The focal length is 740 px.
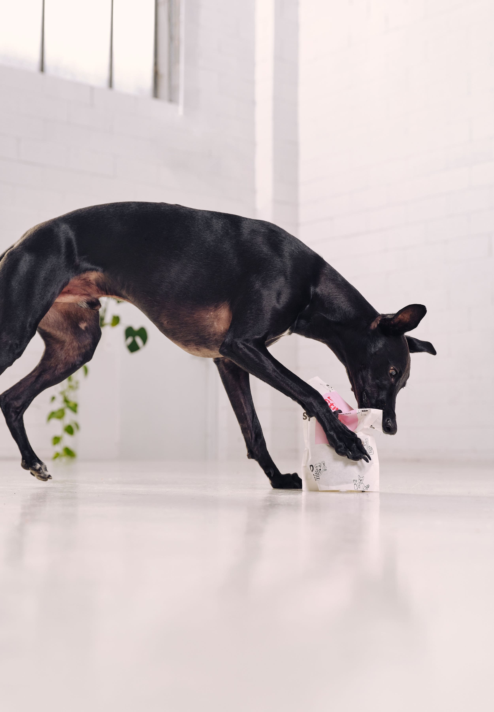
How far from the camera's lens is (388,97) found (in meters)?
7.92

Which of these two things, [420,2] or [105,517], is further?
[420,2]

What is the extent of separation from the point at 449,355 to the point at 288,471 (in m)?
2.76

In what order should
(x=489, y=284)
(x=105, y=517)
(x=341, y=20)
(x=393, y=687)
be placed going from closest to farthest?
(x=393, y=687) → (x=105, y=517) → (x=489, y=284) → (x=341, y=20)

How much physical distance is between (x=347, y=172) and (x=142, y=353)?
121 inches

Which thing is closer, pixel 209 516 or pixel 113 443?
pixel 209 516

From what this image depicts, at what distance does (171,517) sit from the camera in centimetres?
163

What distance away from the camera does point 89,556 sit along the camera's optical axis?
3.59ft

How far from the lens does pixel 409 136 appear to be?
771 cm

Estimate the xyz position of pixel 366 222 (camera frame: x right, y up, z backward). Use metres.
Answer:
(1.31, 1.46, -8.06)

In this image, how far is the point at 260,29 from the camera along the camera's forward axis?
8820 mm

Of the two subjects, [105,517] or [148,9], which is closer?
[105,517]

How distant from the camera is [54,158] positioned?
7.42 meters

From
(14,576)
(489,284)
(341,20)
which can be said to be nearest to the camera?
(14,576)

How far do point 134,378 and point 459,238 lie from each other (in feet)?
11.9

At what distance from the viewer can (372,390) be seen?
103 inches

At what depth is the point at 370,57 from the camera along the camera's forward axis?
810 centimetres

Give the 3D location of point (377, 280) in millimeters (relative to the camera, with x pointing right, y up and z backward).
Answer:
(1402, 807, -7879)

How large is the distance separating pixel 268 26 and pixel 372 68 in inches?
59.1

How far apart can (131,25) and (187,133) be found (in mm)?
1255

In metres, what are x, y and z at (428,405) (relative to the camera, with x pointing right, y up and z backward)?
(1.80, -0.49, -7.32)

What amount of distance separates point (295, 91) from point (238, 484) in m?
6.88

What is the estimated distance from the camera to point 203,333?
8.80 ft
